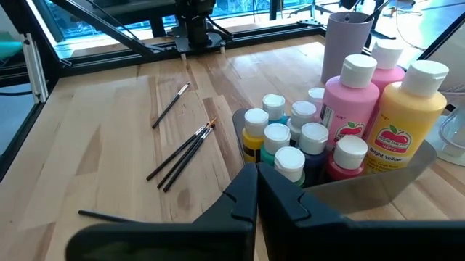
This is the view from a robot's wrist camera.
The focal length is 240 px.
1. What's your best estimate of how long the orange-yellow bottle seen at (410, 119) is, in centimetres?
12.4 cm
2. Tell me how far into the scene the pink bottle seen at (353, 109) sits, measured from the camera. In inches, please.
8.8 in
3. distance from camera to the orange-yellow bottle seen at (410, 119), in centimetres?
20.9 cm
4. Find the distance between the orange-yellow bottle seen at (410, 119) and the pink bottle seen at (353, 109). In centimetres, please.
4.8 cm
